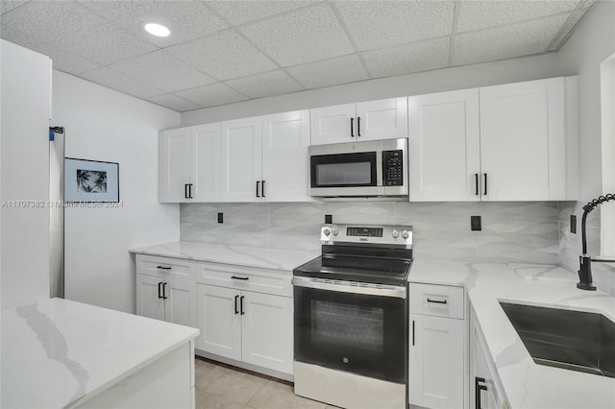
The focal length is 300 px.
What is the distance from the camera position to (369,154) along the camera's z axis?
2.21 metres

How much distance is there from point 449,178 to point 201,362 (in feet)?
8.28

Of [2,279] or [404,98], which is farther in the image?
[404,98]

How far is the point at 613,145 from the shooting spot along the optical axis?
1.50 meters

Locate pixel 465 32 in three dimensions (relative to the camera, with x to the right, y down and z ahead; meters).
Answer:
(0.97, -1.06, 1.84)

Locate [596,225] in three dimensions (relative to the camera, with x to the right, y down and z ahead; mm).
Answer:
(1506, 108, 1561)

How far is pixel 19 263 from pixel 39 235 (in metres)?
0.14

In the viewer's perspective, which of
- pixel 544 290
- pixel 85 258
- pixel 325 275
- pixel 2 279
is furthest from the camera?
pixel 85 258

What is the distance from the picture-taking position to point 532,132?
6.13 feet

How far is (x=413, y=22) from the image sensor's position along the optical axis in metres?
1.74

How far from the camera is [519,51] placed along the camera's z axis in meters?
2.07

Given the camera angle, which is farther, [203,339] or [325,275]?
[203,339]

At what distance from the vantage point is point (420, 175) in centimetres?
212

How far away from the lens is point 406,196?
2.21 metres

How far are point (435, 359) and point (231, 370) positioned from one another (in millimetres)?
1620

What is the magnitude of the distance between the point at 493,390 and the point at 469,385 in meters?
0.88

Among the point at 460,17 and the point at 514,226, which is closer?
the point at 460,17

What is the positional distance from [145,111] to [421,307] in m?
3.11

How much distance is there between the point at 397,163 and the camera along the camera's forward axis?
2137mm

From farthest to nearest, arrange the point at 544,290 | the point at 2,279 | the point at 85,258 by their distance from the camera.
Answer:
the point at 85,258, the point at 544,290, the point at 2,279

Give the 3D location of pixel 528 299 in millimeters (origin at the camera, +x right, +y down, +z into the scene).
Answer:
(1053, 452, 1429)

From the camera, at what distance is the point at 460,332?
1763mm

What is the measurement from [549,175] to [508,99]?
1.76 ft
